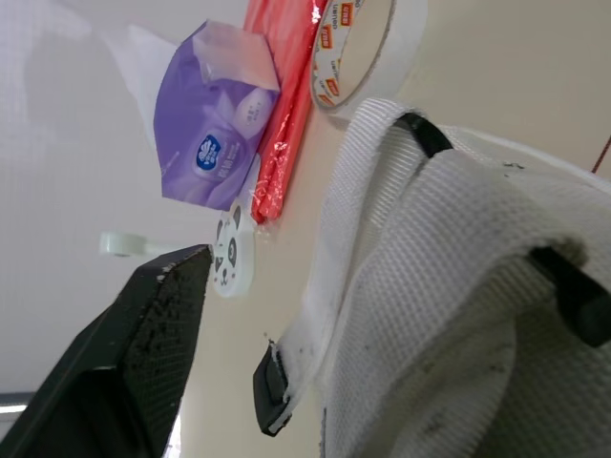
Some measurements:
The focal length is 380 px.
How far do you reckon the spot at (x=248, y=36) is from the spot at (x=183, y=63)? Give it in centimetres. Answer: 6.7
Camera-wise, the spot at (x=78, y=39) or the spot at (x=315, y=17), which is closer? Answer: spot at (x=315, y=17)
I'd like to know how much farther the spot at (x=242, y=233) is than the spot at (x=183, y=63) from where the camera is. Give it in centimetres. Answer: 8.1
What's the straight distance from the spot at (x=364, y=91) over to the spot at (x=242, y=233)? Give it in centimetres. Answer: 18.6
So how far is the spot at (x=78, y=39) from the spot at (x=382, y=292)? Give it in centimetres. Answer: 50.1
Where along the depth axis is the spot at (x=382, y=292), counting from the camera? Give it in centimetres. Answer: 6.4
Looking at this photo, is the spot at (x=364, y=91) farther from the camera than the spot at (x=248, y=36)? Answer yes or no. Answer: No.
